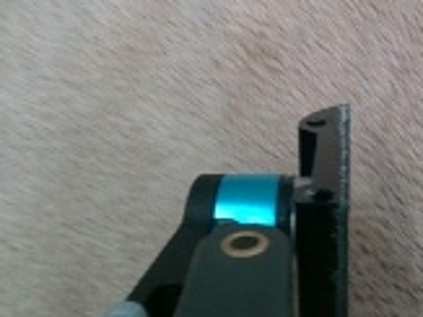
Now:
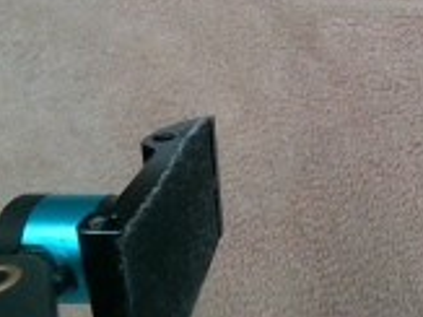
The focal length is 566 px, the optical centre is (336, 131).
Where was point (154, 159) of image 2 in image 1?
on the gripper
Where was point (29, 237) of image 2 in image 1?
on the gripper
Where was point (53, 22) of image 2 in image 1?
out of view
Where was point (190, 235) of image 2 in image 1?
on the gripper
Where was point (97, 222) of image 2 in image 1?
on the gripper
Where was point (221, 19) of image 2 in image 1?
out of view
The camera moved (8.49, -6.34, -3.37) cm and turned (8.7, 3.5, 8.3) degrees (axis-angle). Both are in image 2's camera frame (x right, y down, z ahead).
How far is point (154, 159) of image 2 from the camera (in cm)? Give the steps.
Match in image 1: it moves with the camera, so can't triangulate
Estimated depth: about 8.9 cm
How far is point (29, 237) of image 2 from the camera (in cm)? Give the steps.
Match in image 1: it moves with the camera, so can't triangulate
Estimated depth: about 7.5 cm
